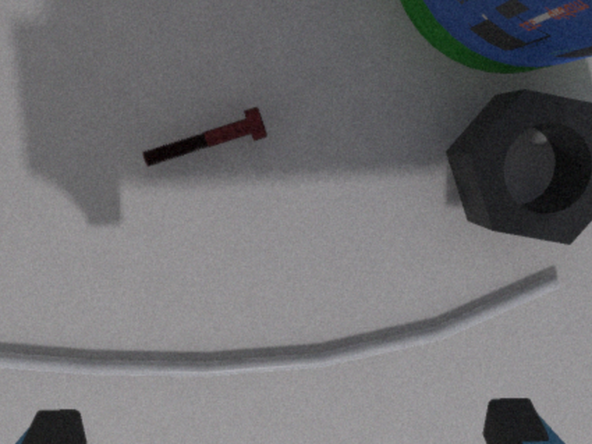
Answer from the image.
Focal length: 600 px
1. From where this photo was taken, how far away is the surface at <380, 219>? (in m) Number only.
0.150
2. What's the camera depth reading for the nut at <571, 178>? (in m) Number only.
0.142
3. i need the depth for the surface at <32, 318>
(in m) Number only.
0.148
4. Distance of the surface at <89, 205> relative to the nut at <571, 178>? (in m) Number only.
0.116
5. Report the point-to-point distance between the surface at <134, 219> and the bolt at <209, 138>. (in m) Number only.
0.028
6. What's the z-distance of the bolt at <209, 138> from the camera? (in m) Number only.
0.139
